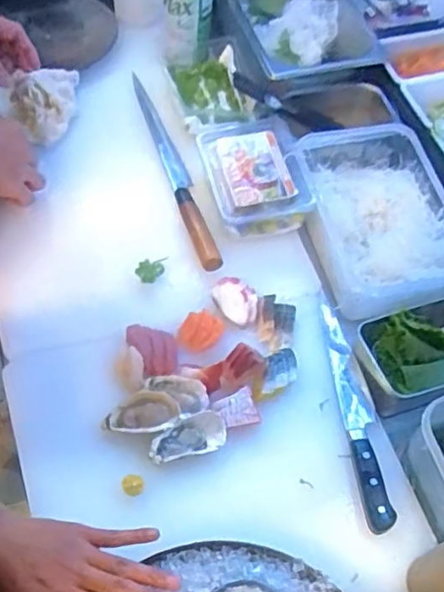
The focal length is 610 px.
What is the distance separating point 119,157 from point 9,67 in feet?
0.606

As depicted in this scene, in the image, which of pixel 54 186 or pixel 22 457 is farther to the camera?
pixel 54 186

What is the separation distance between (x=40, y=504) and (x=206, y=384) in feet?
0.733

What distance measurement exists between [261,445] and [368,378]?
0.159 meters

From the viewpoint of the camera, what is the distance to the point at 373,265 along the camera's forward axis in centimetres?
82.9

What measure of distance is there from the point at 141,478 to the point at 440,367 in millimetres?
370

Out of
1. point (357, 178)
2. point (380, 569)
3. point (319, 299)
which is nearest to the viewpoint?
point (380, 569)

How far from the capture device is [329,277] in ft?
2.704

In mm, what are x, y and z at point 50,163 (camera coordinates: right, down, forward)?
(-243, -173, 921)

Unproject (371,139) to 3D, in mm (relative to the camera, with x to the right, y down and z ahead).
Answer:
(194, -191, 916)

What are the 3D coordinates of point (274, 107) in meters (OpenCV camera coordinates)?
(0.065, -0.231, 0.906)

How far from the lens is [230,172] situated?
0.840m

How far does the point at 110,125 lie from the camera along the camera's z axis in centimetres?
98.4

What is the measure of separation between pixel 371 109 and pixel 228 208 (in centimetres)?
31.3

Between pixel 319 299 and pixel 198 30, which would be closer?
pixel 319 299

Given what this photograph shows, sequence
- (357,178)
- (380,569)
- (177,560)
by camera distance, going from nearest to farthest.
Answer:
(177,560) → (380,569) → (357,178)

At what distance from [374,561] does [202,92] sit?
2.312ft

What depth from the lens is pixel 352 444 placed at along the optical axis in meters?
0.654

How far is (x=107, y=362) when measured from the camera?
697 millimetres

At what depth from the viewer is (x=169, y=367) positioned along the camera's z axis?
0.691m

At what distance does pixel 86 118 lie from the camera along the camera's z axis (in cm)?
97.3

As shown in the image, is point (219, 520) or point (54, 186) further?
point (54, 186)

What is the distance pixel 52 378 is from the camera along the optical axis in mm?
682
